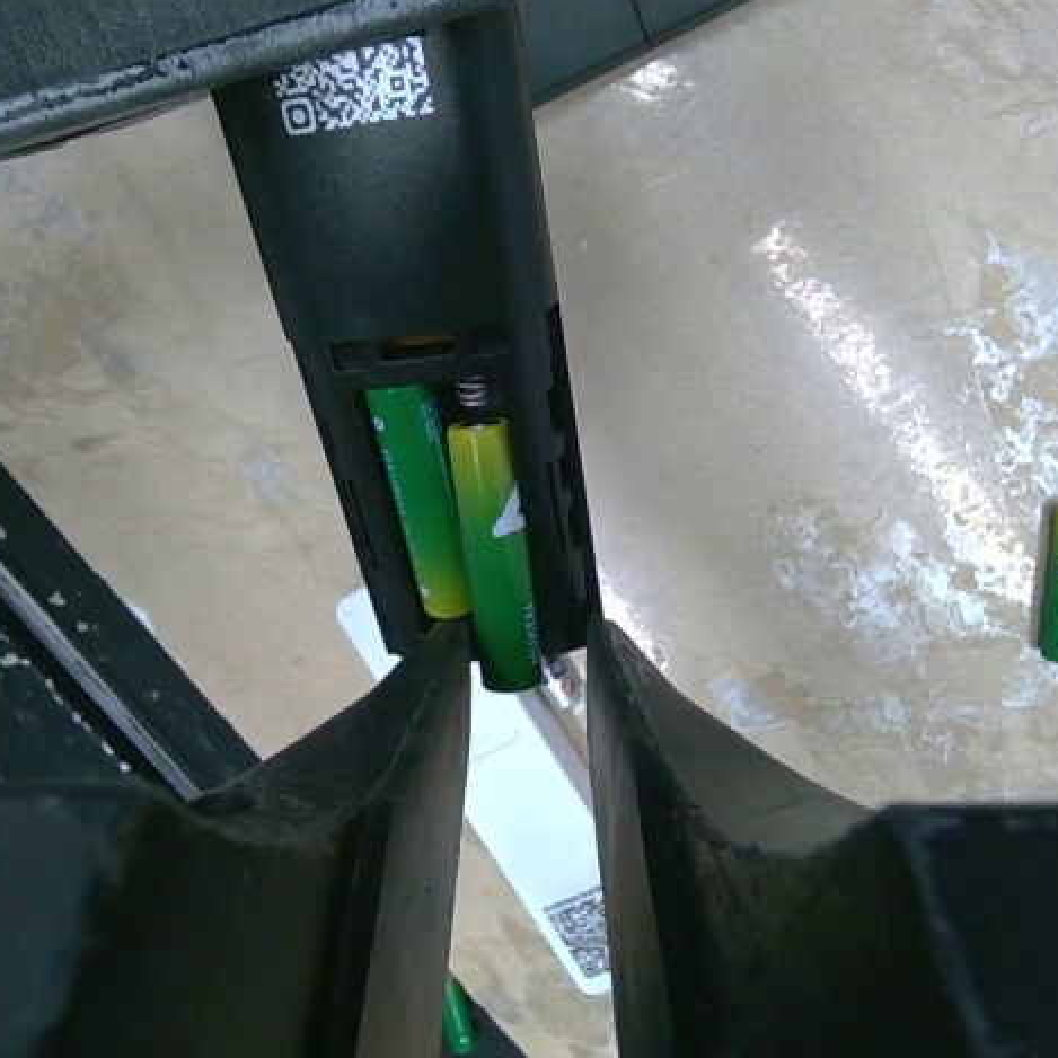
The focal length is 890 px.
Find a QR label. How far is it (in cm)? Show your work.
Location: (366, 86)
Opposite edges: (281, 101), (428, 74)
Span in pixels = √((428 - 281)² + (101 - 74)²) = 149 px
Physical span ≈ 1.8 cm
Depth = focal length × physical span / span in pixels = 890 × 1.8 / 149 = 10.8 cm
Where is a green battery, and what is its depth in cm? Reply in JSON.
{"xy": [407, 413], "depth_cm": 12.8}
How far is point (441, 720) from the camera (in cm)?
10.5
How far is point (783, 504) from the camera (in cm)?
25.0
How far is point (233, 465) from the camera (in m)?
0.272
